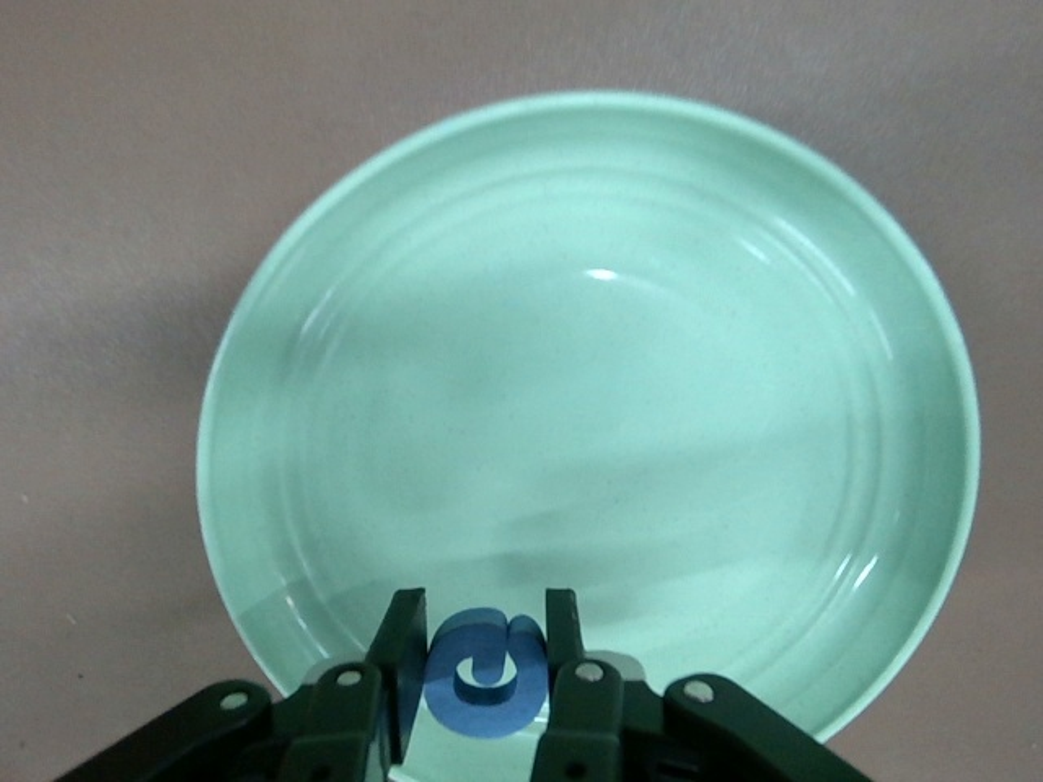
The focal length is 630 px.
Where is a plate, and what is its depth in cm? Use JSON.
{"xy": [652, 326], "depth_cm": 17.1}
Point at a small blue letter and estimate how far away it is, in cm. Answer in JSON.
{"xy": [486, 672], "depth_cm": 14.6}
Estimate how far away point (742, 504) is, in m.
0.183
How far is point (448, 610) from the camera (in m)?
0.191
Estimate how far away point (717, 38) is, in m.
0.158
